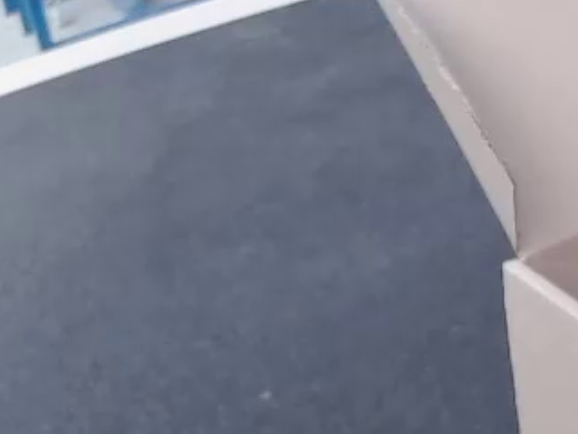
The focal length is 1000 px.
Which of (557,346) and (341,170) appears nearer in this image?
(557,346)

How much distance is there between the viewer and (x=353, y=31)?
2.898ft

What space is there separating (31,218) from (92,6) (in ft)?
12.305

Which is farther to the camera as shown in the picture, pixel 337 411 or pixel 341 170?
pixel 341 170

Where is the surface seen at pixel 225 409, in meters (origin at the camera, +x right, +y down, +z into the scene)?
(-0.028, 0.086, 0.437)

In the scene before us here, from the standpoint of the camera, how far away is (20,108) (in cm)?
88.2

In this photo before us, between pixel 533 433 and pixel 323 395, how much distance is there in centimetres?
10.7

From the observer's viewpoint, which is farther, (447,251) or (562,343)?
(447,251)

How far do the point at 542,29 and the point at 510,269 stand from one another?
0.105 m

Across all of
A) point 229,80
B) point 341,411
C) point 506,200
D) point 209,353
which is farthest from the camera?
point 229,80

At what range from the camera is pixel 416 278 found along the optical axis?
19.83 inches

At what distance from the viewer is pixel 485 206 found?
55.4 cm

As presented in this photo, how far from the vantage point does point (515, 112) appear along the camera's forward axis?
1.177 feet

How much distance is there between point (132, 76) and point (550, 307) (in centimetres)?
64.6

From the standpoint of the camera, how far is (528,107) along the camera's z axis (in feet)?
1.184

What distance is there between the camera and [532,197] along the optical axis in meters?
0.346

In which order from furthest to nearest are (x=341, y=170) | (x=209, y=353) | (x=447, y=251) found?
(x=341, y=170) > (x=447, y=251) > (x=209, y=353)

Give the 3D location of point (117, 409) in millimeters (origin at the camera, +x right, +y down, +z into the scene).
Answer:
(-80, 89, 451)

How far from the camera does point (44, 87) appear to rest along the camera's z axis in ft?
3.033

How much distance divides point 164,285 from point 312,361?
12.3 centimetres

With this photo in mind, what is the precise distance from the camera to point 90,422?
1.465 ft

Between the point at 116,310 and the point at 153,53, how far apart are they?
0.464m

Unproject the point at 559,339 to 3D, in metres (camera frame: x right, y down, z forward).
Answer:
(0.089, 0.040, 0.316)
